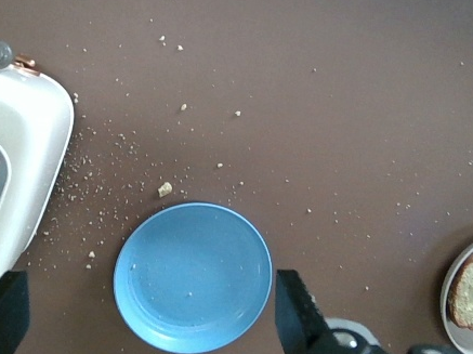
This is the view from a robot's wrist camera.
I need to move sideways to line up with the blue plate at [193, 277], and the move is 2.6 cm to the right.
Along where the gripper points, the separation between its tips and the blue plate at [193, 277] is 35.6 cm.
